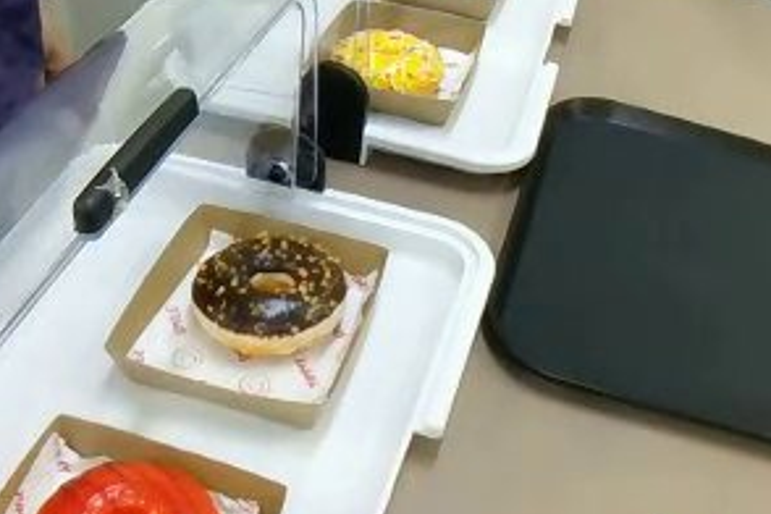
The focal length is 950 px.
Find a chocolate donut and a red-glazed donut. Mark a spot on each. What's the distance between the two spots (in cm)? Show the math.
Chocolate donut: at (268, 295), depth ≈ 56.5 cm
Red-glazed donut: at (145, 512), depth ≈ 43.6 cm
Difference in the image plane ≈ 11.4 cm
Depth difference = 56.5 − 43.6 = 12.9 cm
Straight-line distance = √(difference in the image plane² + depth difference²) = √(11.4² + 12.9²) = 17.2 cm
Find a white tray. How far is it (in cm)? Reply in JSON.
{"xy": [489, 137], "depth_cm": 74.4}
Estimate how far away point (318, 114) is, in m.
0.67
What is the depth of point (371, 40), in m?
0.79
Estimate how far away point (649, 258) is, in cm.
65.5
